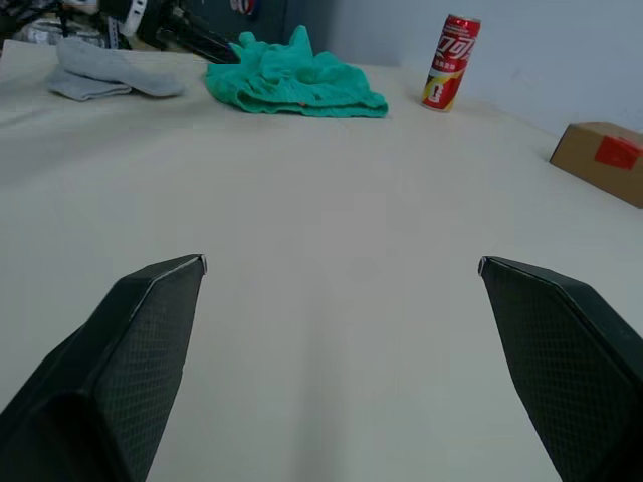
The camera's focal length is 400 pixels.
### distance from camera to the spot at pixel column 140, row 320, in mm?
66 mm

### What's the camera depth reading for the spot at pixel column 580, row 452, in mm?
64 mm

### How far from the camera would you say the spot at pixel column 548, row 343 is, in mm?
72 mm

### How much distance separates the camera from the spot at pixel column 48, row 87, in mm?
460 mm

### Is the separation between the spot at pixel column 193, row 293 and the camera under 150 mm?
yep

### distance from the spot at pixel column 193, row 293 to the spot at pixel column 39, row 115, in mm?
430 mm

